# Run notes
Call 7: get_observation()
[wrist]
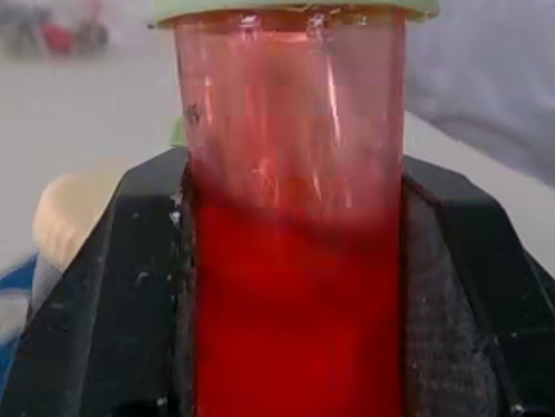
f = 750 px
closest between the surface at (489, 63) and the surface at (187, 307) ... the surface at (187, 307)
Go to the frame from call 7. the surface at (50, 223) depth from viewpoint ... 19 cm
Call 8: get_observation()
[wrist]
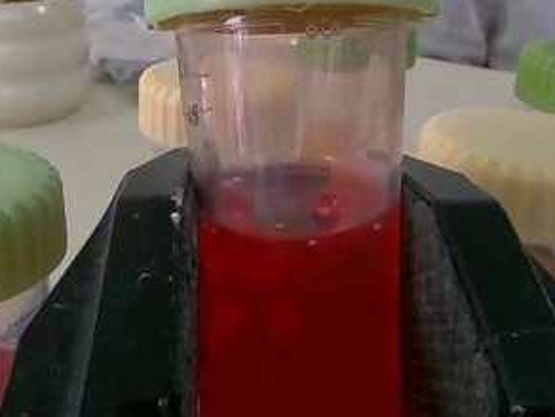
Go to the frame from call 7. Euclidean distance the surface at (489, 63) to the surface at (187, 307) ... 78 cm
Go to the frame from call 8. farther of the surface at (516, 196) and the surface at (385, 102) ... the surface at (516, 196)
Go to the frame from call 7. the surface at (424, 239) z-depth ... 8 cm
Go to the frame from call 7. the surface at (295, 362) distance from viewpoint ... 8 cm
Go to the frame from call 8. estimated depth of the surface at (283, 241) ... 8 cm
